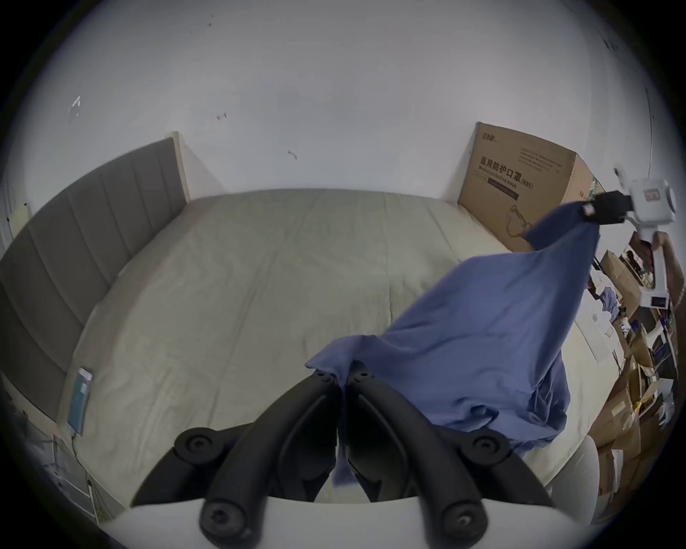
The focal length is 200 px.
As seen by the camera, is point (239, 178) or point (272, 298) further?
point (239, 178)

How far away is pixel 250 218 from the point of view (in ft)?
2.103

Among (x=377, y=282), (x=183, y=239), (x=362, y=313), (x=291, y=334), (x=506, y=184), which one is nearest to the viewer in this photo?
(x=291, y=334)

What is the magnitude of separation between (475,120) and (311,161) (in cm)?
88.2

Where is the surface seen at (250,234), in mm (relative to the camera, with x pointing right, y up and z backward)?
(-279, 122, -561)

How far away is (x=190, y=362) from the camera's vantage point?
0.261 meters

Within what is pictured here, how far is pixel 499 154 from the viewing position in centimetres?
63.8

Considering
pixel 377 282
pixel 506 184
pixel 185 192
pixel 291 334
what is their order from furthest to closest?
pixel 185 192, pixel 506 184, pixel 377 282, pixel 291 334

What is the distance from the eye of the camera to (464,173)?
0.904m

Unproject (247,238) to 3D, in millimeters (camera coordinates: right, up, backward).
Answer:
(-281, 108, -544)

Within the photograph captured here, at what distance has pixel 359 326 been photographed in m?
0.355

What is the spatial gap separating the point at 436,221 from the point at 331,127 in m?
0.604

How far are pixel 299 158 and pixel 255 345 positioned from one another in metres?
0.827

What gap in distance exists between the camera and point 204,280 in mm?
406

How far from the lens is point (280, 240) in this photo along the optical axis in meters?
0.544

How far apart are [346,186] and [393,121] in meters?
0.390

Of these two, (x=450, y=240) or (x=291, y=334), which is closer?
(x=291, y=334)

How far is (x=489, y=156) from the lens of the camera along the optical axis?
703mm

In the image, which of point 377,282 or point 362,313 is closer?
point 362,313

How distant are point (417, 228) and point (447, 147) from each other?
0.575 metres

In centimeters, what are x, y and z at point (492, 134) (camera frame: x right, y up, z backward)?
(71.7, 67.9, -64.3)

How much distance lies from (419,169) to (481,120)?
0.482 metres

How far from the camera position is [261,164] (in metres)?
0.803
